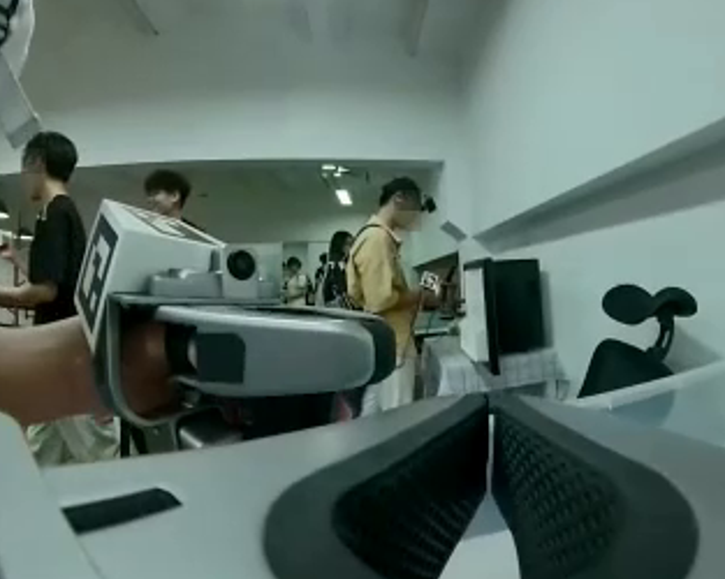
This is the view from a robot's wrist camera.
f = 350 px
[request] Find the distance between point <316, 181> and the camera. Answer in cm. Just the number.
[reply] 512.6
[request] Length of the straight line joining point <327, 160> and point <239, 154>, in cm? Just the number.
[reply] 70.4
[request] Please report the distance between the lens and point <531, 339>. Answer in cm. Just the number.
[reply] 166.1
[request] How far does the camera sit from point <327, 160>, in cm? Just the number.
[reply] 279.9
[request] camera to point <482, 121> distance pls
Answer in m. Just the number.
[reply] 2.141
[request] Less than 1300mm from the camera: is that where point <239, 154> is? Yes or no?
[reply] No
